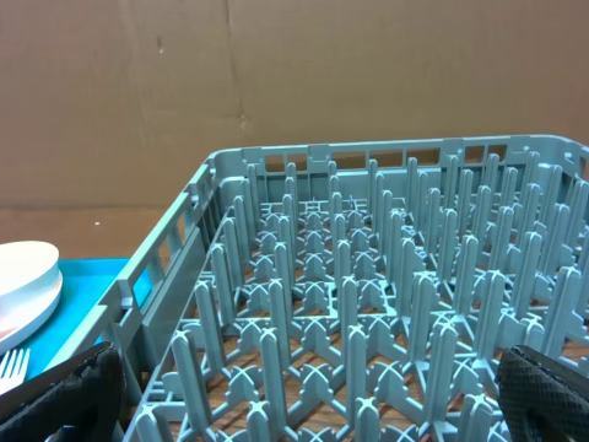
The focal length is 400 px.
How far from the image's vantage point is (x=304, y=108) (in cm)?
56.8

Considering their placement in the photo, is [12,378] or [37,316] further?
[37,316]

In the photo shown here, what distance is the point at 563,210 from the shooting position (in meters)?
0.446

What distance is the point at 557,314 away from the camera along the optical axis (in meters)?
0.283

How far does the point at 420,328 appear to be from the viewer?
295 millimetres

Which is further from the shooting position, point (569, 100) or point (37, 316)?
point (569, 100)

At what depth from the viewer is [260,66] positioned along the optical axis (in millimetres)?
550

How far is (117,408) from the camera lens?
0.095 m

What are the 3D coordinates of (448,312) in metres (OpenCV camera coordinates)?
(0.140, 0.083, 0.354)

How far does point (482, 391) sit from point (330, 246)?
0.808ft

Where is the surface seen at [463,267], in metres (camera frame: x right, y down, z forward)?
(0.144, 0.039, 0.332)

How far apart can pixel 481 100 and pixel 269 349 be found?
1.562 feet

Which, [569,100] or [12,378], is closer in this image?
[12,378]

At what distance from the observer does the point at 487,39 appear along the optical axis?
50.7cm

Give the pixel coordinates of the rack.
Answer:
[412,270]

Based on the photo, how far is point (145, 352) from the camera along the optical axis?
307mm

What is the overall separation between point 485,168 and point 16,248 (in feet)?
1.931

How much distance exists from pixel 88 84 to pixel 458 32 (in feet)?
1.703
